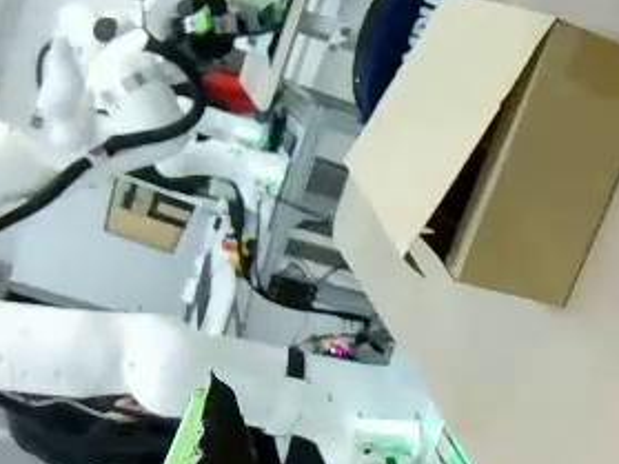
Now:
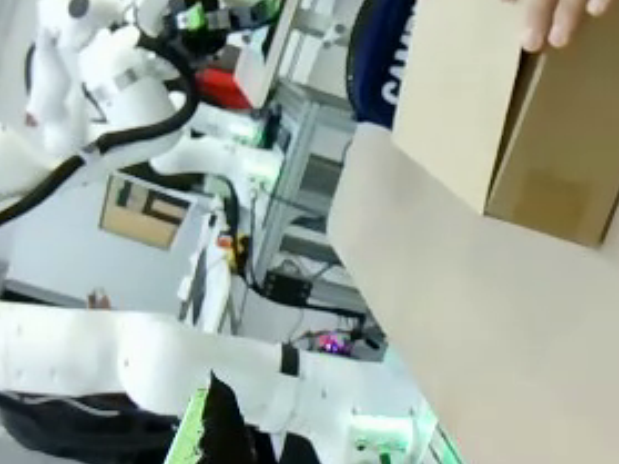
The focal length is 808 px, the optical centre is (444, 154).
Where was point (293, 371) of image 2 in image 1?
[300, 375]
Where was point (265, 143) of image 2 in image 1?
[270, 146]
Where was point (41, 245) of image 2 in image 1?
[46, 247]
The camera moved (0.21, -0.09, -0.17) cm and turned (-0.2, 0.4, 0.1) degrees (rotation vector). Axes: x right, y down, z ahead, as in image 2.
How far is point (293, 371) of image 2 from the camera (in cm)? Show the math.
Match in image 1: (300, 375)
Lens distortion: too large to triangulate
Estimated depth ≈ 98.0 cm
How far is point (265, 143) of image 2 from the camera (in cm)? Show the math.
Match in image 1: (270, 146)
Lens distortion: small
Without the rotation = (270, 146) rotated by (0.2, -0.4, -0.1) degrees = (264, 143)
Parallax in x = 264 − 265 = -1 px, too small to triangulate
Estimated depth ≈ 270.3 cm
